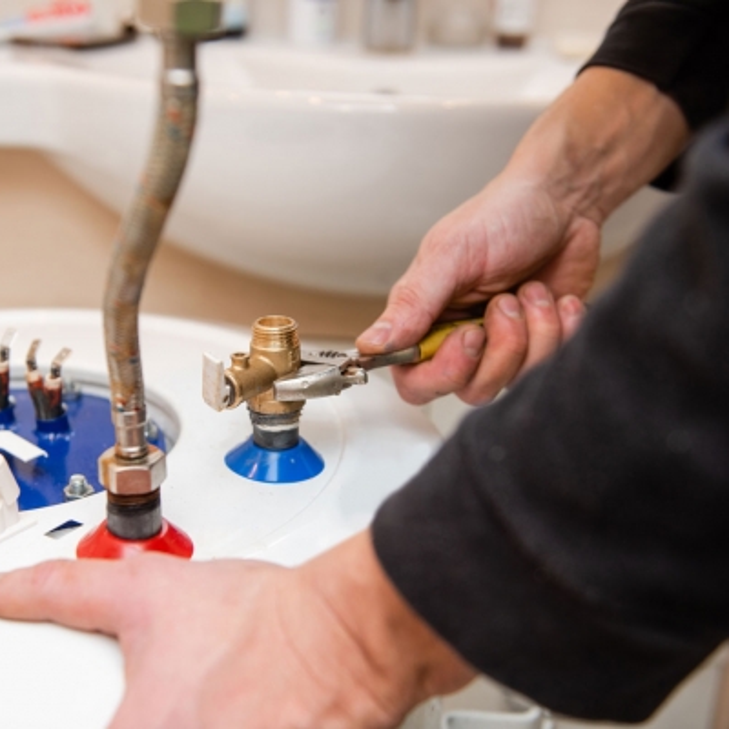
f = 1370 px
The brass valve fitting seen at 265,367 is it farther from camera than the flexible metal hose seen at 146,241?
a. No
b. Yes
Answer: b
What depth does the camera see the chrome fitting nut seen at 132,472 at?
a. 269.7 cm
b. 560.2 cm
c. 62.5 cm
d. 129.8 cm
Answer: c
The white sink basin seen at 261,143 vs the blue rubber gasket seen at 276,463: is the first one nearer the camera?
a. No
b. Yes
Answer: a
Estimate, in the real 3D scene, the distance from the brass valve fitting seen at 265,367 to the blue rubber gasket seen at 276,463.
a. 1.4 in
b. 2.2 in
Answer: b
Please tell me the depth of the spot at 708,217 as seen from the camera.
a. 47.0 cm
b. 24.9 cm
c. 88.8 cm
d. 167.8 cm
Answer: a
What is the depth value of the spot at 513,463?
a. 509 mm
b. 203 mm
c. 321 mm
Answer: a
